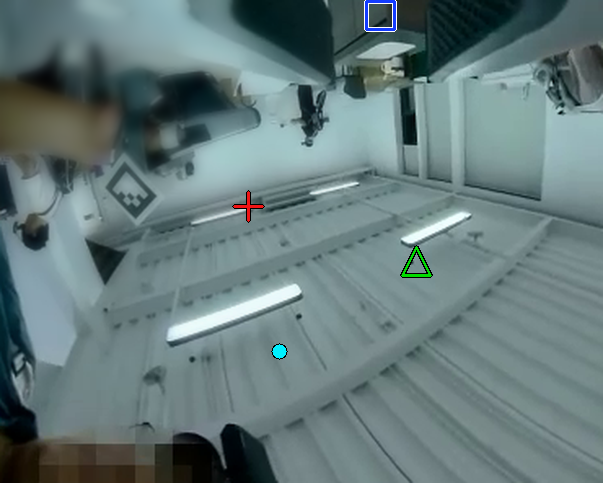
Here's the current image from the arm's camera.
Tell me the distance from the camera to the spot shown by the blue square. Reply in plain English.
Depth: 0.97 m.
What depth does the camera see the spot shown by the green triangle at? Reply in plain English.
About 2.75 m.
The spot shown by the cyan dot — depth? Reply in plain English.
The spot shown by the cyan dot sits about 2.11 m away.
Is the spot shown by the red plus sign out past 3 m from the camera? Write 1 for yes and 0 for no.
1
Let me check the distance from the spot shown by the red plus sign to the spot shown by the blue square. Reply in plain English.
4.52 m
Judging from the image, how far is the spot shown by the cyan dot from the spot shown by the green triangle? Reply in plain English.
I'd say 1.81 m.
